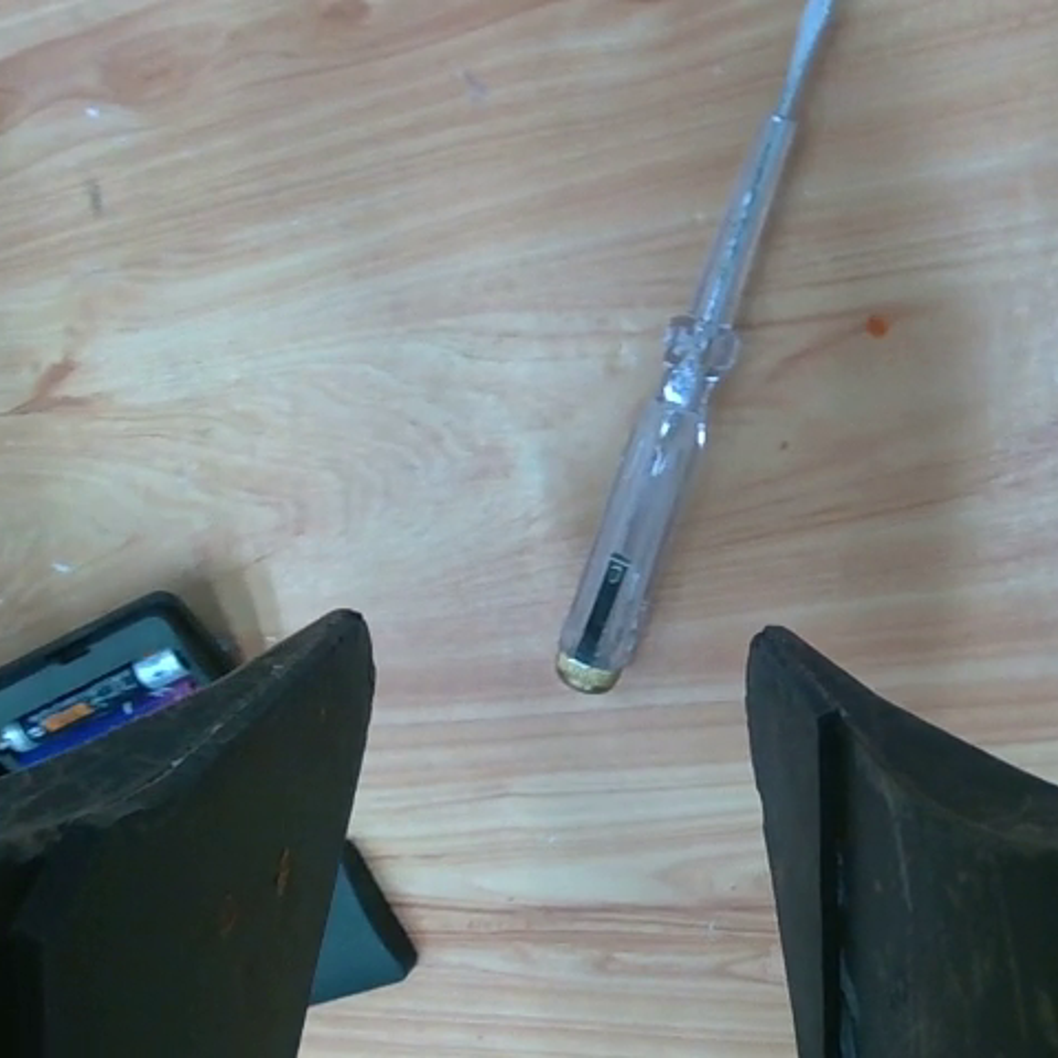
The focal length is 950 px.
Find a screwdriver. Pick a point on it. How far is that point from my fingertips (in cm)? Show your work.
Where the fingertips would meet: at (554, 638), depth ≈ 14.9 cm
Screwdriver: at (605, 622), depth ≈ 17.9 cm
Forward = object depth − fingertip depth = 17.9 − 14.9 = 3.0 cm
Right of the fingertips ≈ 0.8 cm
Down from the fingertips ≈ 0.1 cm
Straight-line distance = √(forward² + right² + down²) = √(3.0² + 0.8² + 0.1²) = 3.1 cm
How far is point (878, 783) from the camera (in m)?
0.08
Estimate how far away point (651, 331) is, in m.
0.18
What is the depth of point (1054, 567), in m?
0.17
